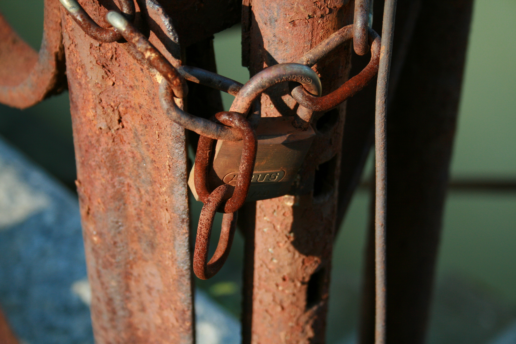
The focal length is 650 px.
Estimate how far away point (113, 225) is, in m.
0.318
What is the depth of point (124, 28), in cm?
23.2
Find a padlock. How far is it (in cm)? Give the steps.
Pixel: (268, 159)
Edge pixels: (191, 189), (314, 135)
Size in pixels = √((314 - 191)² + (189 - 135)²) = 134 px
True size ≈ 5.4 cm
Depth = focal length · true size / size in pixels = 650 · 5.4 / 134 = 26.2 cm
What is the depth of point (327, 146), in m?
0.294
